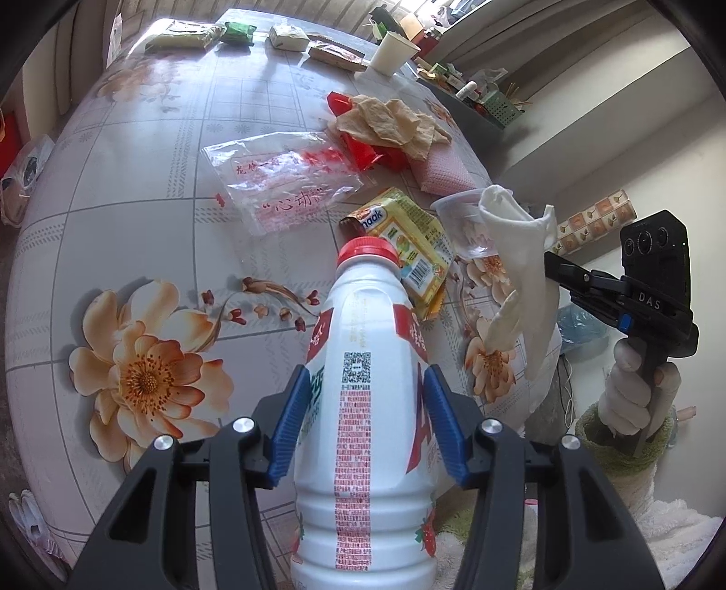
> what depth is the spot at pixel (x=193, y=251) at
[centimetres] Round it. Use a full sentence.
Looking through the camera, the spot at pixel (x=193, y=251) is about 14 centimetres away.
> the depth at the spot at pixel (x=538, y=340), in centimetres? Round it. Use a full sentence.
Relative to the camera, the spot at pixel (x=538, y=340) sits at a depth of 18 centimetres.
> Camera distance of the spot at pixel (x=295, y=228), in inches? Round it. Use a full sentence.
In camera coordinates, the spot at pixel (x=295, y=228) has a depth of 7 inches.
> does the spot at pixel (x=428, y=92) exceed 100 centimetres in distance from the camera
no
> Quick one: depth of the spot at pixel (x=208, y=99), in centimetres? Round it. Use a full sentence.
Relative to the camera, the spot at pixel (x=208, y=99) sits at a depth of 18 centimetres.
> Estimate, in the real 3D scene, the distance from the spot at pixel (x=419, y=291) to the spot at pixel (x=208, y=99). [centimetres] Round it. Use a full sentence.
The spot at pixel (x=208, y=99) lies at a distance from the spot at pixel (x=419, y=291) of about 27 centimetres.
